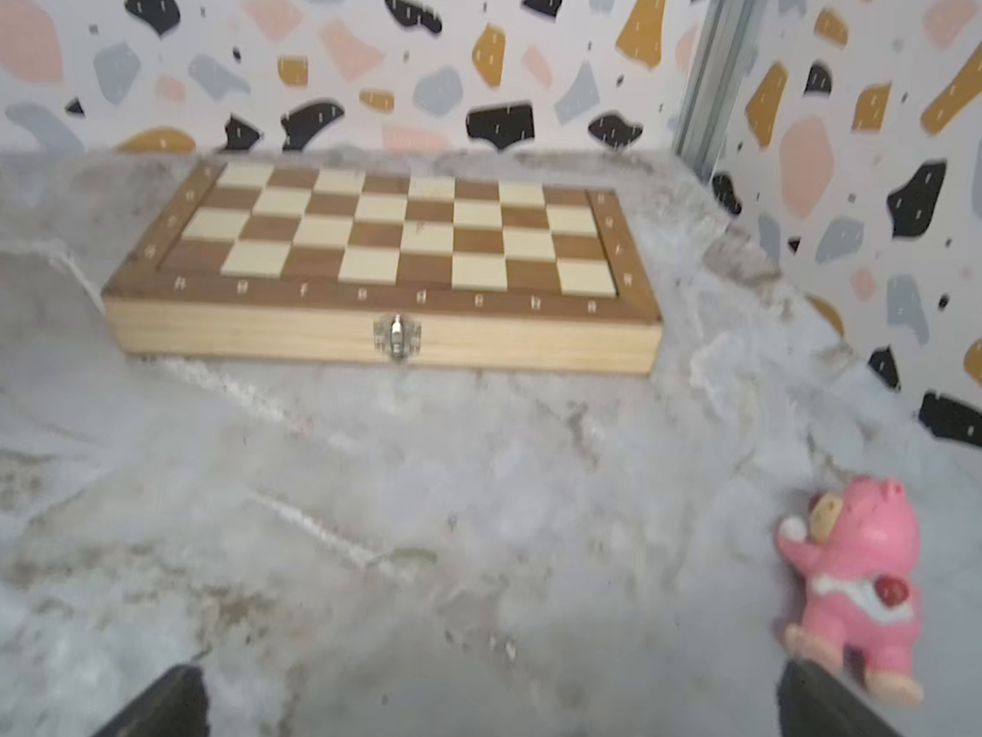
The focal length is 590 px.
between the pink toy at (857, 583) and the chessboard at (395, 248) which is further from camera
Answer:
The chessboard.
